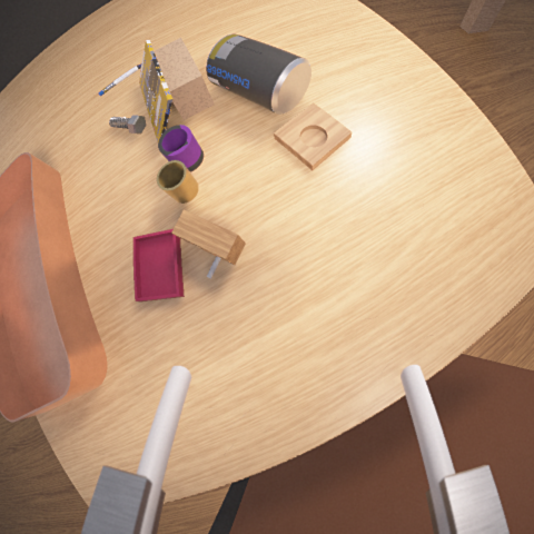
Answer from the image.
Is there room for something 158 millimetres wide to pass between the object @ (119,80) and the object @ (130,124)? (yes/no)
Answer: No.
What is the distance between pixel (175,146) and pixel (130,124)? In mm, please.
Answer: 84 millimetres.
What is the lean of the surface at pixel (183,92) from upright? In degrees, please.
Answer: 1 degree.
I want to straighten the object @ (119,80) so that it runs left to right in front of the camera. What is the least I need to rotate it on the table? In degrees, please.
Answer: 31 degrees.
